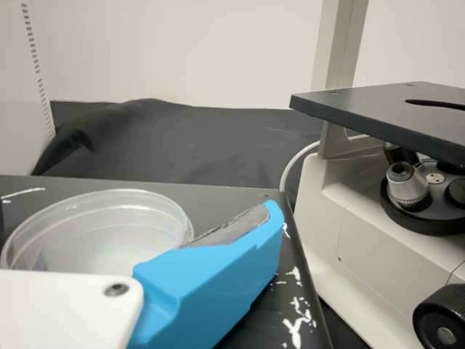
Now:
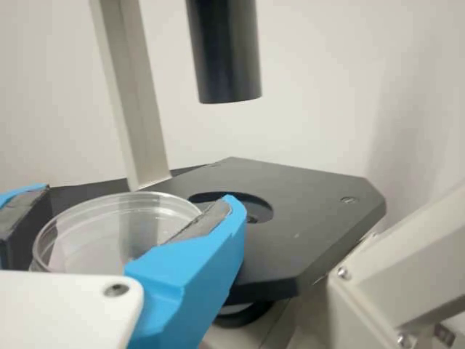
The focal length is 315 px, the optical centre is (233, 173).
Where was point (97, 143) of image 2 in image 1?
[219, 68]
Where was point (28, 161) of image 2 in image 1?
[157, 74]
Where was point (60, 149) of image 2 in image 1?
[186, 68]
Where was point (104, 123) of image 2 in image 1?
[230, 48]
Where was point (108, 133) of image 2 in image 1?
[231, 60]
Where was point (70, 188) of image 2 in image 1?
[188, 107]
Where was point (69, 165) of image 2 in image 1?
[190, 85]
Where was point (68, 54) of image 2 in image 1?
out of view
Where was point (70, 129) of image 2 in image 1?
[199, 49]
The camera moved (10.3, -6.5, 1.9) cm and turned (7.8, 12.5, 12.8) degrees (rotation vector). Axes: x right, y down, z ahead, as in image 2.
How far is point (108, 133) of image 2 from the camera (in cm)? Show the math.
Same point in image 1: (231, 60)
Lens distortion: small
With the camera's turn undone = (231, 60) rotated by (-7.8, -12.5, -12.8) degrees = (142, 114)
Shift in x = 142 - 108 = 34 px
Pixels from centre = 142 - 233 = -91 px
Depth = (focal length · move right - pixels from centre · move ahead) / shift = (315 · 10.3 - (-91) · 1.9) / 34 = (3244.5 - (-172.9)) / 34 = 3417.4 / 34 = 100.5 cm
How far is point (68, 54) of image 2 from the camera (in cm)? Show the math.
Same point in image 1: out of view, so can't triangulate
Depth by eye ≈ 93.4 cm
